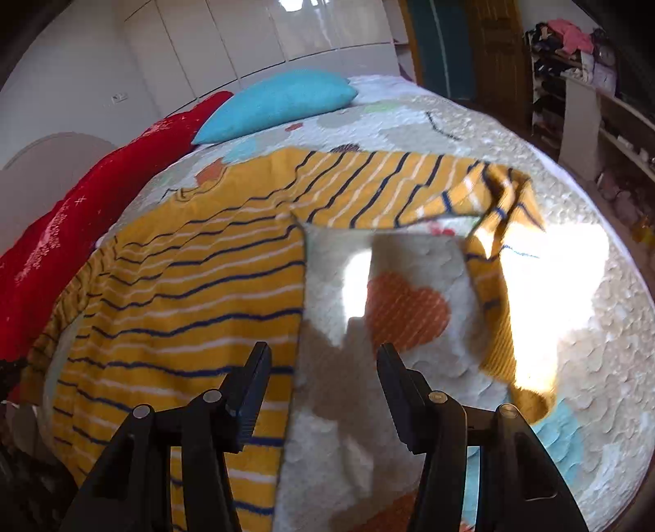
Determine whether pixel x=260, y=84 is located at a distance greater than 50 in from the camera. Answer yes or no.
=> no
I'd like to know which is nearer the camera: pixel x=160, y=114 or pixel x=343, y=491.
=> pixel x=343, y=491
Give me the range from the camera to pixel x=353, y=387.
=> 5.6 in
